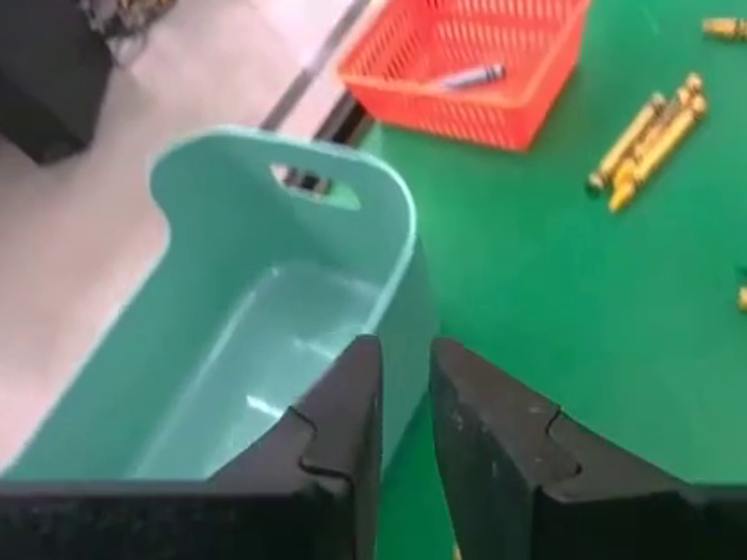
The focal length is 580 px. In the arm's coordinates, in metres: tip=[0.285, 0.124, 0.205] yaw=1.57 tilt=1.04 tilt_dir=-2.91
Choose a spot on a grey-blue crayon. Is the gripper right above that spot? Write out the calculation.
Grey-blue crayon: at (485, 74)
Going straight down, the gripper lands at: (542, 558)
Offset right in the image ≈ 0.022 m (measured parallel to the ground, though from here the point appears left of the landing spot)
Offset up in the image ≈ 0.315 m
Image right, in the arm's axes = (cos(yaw), sin(yaw)) = (cos(1.57), sin(1.57)) = (0.001, 1.000)
Image up, in the arm's axes = (-sin(yaw), cos(yaw)) = (-1.000, 0.001)
Move = offset right × image right + offset up × image up = 0.022 × (0.001, 1.000) + 0.315 × (-1.000, 0.001) = (-0.315, 0.022) m
New position = tip + move = (0.285, 0.124) + (-0.315, 0.022) = (-0.030, 0.146) m
Distance to move = √((-0.315)² + 0.022²) = 0.316 m
Lined up (within 0.02 m)? 0.316 ≥ 0.02, so no
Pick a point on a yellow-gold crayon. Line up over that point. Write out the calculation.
Yellow-gold crayon: at (632, 135)
Going straight down, the gripper lands at: (542, 558)
Offset right in the image ≈ 0.099 m
Offset up in the image ≈ 0.224 m
Image right, in the arm's axes = (cos(yaw), sin(yaw)) = (cos(1.57), sin(1.57)) = (0.001, 1.000)
Image up, in the arm's axes = (-sin(yaw), cos(yaw)) = (-1.000, 0.001)
Move = offset right × image right + offset up × image up = 0.099 × (0.001, 1.000) + 0.224 × (-1.000, 0.001) = (-0.224, 0.099) m
New position = tip + move = (0.285, 0.124) + (-0.224, 0.099) = (0.061, 0.223) m
Distance to move = √((-0.224)² + 0.099²) = 0.245 m
Already lined up (within 0.02 m)? 0.245 ≥ 0.02, so no
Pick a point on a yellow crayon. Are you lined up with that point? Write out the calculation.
Yellow crayon: at (733, 29)
Going straight down, the gripper lands at: (542, 558)
Offset right in the image ≈ 0.178 m
Offset up in the image ≈ 0.290 m
Image right, in the arm's axes = (cos(yaw), sin(yaw)) = (cos(1.57), sin(1.57)) = (0.001, 1.000)
Image up, in the arm's axes = (-sin(yaw), cos(yaw)) = (-1.000, 0.001)
Move = offset right × image right + offset up × image up = 0.178 × (0.001, 1.000) + 0.290 × (-1.000, 0.001) = (-0.290, 0.178) m
New position = tip + move = (0.285, 0.124) + (-0.290, 0.178) = (-0.005, 0.302) m
Distance to move = √((-0.290)² + 0.178²) = 0.340 m
Lined up (within 0.02 m)? 0.340 ≥ 0.02, so no
